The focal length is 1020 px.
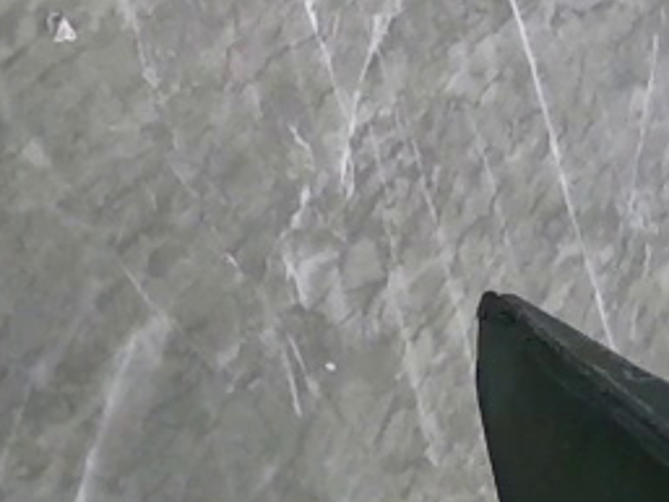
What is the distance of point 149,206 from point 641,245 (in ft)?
0.785

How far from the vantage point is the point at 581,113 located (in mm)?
476

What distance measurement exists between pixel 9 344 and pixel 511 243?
0.715ft

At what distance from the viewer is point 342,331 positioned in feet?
1.304

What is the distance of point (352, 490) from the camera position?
391mm

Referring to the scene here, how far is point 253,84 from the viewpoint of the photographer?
392mm

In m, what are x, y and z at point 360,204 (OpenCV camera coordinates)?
(0.010, -0.019, 0.409)

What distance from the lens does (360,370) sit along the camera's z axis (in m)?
0.399

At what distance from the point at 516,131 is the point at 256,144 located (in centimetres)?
12.9

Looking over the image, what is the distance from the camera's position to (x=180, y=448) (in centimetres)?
35.8

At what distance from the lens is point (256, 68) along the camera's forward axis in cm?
39.3

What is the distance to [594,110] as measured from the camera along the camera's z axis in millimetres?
481

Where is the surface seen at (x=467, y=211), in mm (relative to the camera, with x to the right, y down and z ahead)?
(55, -17, 436)

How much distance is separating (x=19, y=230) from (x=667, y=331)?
0.299 metres

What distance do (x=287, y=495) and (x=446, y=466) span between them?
0.234 feet

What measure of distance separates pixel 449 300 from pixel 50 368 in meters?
0.167

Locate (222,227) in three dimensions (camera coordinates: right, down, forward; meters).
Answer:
(-0.042, -0.009, 0.377)

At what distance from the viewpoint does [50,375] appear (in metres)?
0.337
